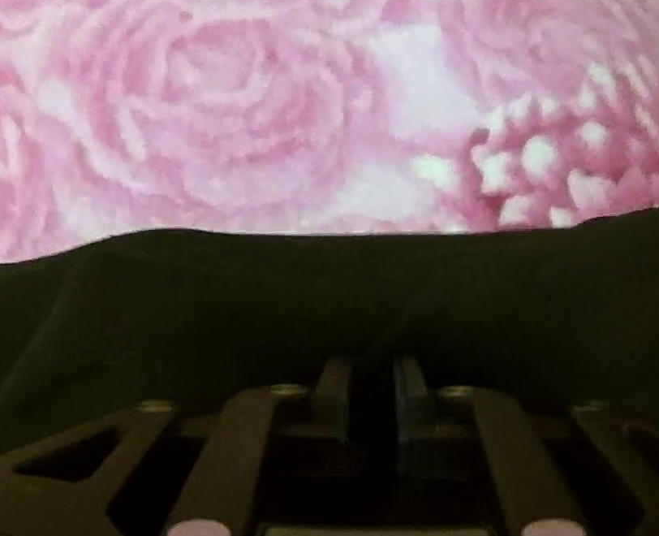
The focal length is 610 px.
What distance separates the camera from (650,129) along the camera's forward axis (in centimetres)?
23.7

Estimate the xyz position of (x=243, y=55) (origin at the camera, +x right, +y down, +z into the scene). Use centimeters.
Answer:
(-3.5, -8.3, 22.9)

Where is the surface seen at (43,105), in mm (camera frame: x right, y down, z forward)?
(-115, -62, 217)

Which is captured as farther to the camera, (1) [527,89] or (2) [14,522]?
(1) [527,89]

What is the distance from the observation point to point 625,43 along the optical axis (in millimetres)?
248

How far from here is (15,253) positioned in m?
0.20

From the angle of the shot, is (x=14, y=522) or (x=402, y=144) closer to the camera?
(x=14, y=522)

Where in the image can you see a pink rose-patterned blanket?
(226,21)

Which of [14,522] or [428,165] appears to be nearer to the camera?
[14,522]

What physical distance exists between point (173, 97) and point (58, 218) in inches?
2.47

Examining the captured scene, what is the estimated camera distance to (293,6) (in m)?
0.24

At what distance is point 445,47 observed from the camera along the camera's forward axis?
237 mm

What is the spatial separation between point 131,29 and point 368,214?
0.13m

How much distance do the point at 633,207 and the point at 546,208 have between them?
0.134ft

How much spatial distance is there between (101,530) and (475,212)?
0.18m

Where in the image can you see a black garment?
(307, 289)

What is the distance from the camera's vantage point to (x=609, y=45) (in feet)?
0.81

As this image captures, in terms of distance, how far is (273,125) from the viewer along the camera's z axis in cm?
22.2

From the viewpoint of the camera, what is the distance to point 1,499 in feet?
0.22
